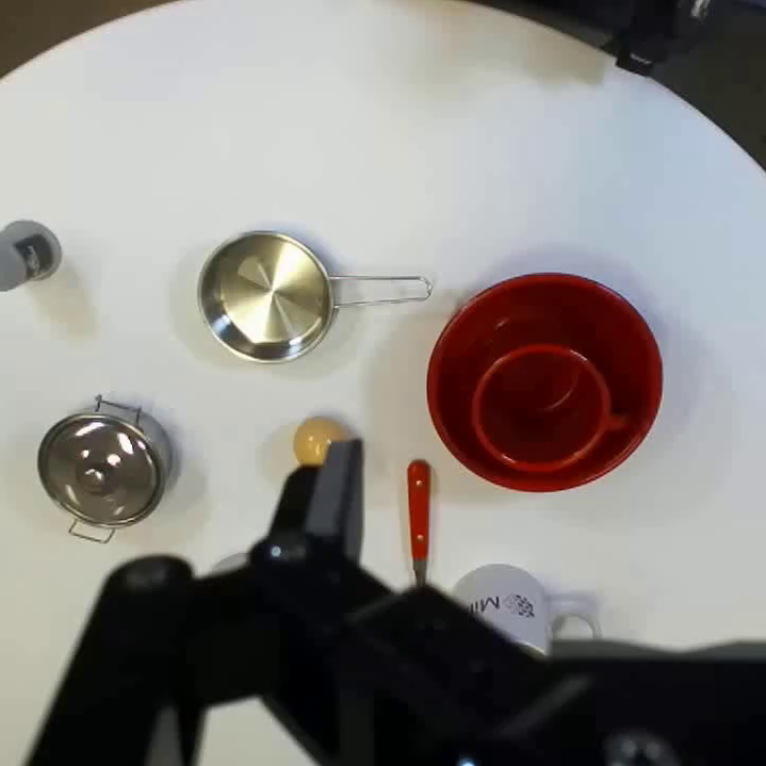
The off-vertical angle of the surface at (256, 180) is 90 deg.
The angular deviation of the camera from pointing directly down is 21 deg.
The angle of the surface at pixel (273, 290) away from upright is 89 deg.
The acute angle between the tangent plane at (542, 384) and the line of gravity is 89 deg.
